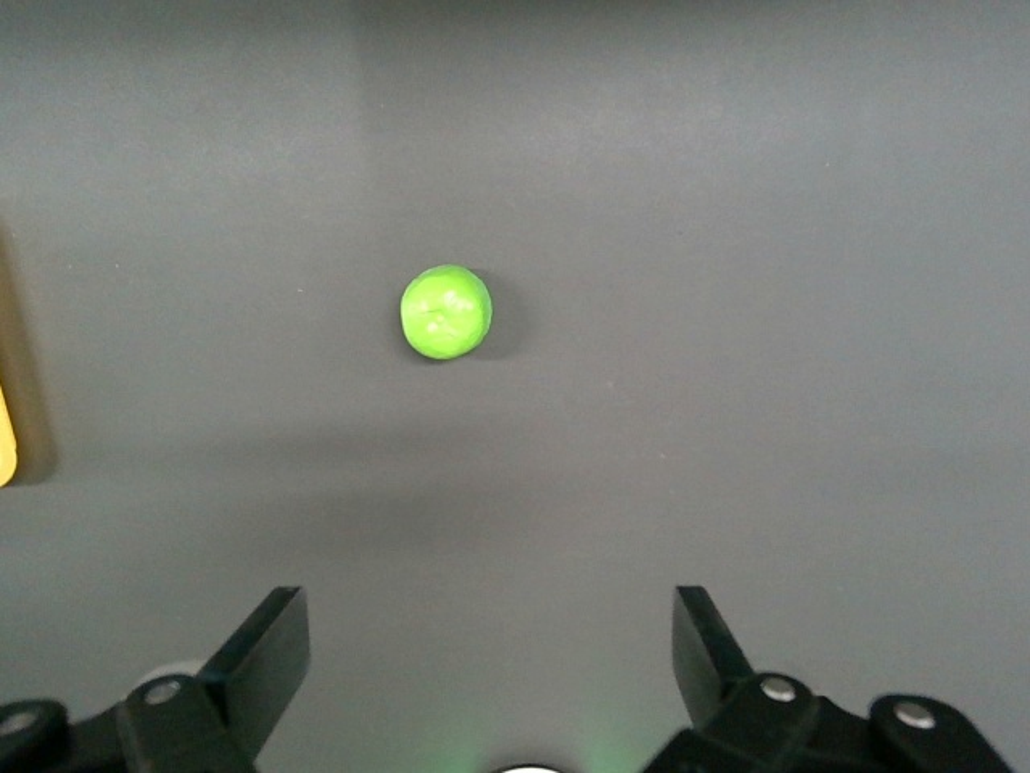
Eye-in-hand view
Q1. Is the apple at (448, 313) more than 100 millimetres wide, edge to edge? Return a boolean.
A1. false

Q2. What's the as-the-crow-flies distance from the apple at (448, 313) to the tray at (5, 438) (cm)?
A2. 43.9 centimetres

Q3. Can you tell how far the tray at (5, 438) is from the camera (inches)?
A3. 22.4 inches

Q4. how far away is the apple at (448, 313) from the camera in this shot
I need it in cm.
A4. 49.0 centimetres

